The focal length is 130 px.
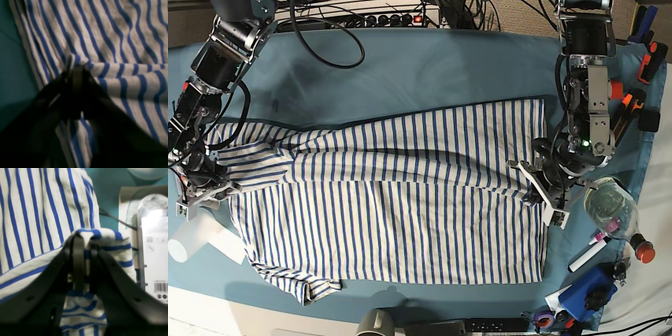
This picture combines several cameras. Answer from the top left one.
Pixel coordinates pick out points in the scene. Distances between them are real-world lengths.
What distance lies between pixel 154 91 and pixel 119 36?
0.270 ft

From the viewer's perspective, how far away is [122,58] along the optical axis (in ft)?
0.55

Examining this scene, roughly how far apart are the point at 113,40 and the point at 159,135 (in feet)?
0.43

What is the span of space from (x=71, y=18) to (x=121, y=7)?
0.07 meters

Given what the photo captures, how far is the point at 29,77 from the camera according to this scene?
0.520ft

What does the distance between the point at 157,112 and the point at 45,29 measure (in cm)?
17.8

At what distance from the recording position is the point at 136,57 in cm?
17.1

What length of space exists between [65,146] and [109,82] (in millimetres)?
87

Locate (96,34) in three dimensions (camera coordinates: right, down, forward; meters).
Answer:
(0.016, -0.066, 0.170)

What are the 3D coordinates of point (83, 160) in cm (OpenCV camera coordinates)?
(-0.1, 8.1, 13.3)

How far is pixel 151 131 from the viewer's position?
158mm

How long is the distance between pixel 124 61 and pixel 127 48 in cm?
1.8

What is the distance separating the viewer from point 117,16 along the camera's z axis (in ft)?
0.58

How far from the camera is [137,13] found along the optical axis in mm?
179

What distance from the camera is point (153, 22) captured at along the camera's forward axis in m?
0.18

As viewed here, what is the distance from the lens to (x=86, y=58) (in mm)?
162

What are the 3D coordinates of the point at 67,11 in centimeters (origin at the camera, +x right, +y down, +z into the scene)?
(-2.3, -9.9, 17.2)

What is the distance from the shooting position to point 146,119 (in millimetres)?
158
